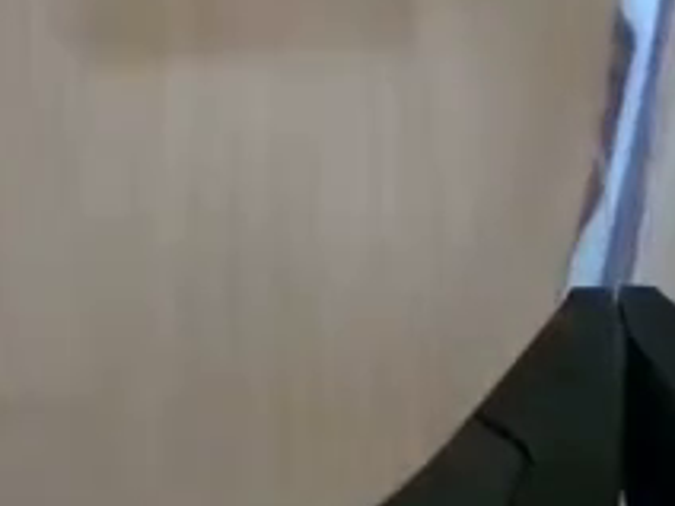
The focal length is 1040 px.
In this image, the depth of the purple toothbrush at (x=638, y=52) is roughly 153 mm.
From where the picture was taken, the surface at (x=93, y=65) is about 147 mm away.
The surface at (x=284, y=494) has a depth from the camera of 145 mm.
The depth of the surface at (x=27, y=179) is 146 mm.
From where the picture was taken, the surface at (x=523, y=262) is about 150 mm away.
